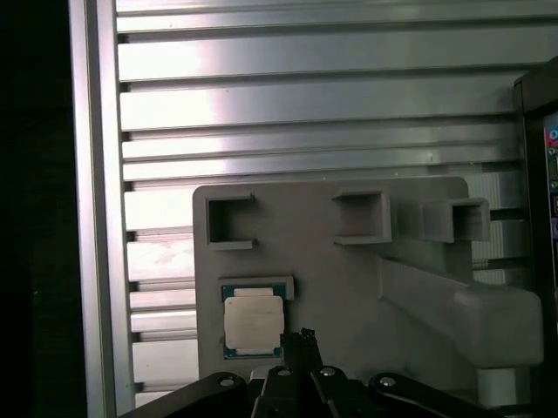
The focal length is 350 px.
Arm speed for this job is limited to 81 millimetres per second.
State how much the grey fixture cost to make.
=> I can't tell from the photo how much the grey fixture cost to make.
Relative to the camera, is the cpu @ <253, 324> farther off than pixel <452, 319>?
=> Yes.
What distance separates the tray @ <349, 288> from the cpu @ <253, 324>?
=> 7.9 centimeters.
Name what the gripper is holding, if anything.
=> Nothing that can be seen
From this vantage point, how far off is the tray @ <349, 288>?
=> 26.9 centimeters.
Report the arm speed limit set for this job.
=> The arm speed limit is 81 millimetres per second.
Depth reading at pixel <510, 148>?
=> 28.1 centimeters.
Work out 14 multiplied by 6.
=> 84
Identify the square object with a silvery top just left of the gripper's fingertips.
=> It is a computer processor (CPU).
